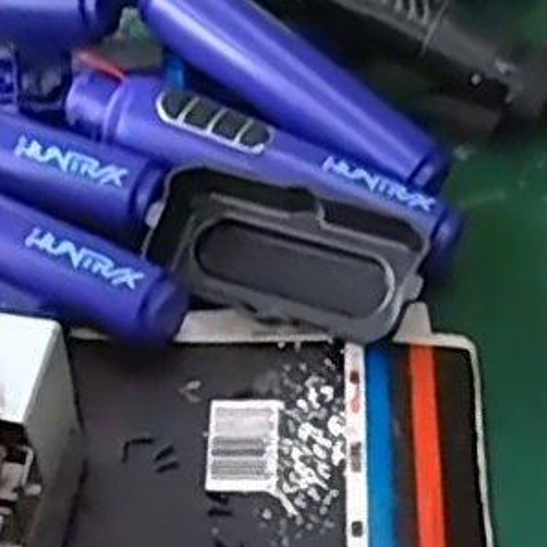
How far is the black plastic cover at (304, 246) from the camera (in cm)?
44.2
